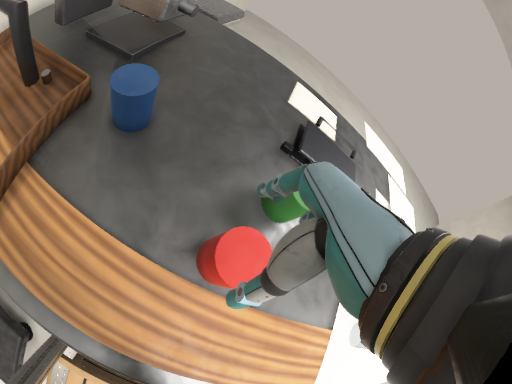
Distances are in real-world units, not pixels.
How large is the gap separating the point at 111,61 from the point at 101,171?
0.921 ft

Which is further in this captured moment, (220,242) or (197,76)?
(197,76)

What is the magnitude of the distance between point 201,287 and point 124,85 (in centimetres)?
31.9

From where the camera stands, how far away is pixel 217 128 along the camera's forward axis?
39.8 centimetres

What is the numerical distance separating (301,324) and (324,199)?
0.345 meters

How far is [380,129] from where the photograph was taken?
134.00 inches

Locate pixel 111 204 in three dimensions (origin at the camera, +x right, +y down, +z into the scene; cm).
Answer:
(-21.4, 1.8, 25.0)

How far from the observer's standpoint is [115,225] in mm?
245

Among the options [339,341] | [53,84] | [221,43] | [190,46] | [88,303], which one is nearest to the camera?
[88,303]

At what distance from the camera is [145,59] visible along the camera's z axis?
14.21 inches

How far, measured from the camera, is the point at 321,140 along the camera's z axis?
0.516 meters

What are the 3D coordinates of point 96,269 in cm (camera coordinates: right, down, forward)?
(-21.6, 10.5, 20.4)

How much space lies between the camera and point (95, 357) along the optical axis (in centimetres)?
15.4

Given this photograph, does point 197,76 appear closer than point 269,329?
No

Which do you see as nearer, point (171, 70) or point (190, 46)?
point (171, 70)

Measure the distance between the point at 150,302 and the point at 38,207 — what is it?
0.726 feet

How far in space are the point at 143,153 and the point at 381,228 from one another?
1.119ft

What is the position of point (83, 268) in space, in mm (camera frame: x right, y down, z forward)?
(-234, 104, 194)

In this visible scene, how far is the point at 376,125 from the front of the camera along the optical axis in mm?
3339

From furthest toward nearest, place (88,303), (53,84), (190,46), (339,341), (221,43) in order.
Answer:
1. (221,43)
2. (190,46)
3. (339,341)
4. (53,84)
5. (88,303)

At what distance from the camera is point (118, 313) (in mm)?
198

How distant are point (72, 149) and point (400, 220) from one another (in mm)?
404

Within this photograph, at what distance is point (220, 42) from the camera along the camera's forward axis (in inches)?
20.56
